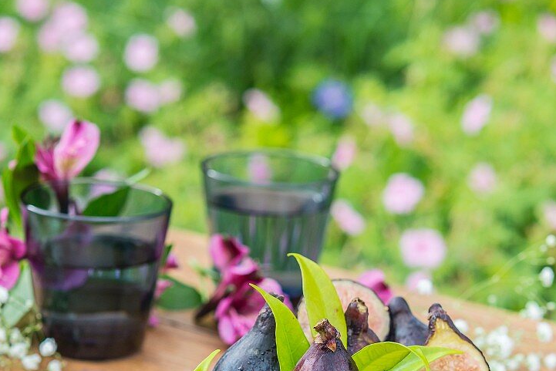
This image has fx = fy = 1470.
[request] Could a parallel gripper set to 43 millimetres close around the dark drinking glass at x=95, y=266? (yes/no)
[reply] No
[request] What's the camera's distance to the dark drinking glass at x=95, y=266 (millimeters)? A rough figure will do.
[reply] 809 millimetres
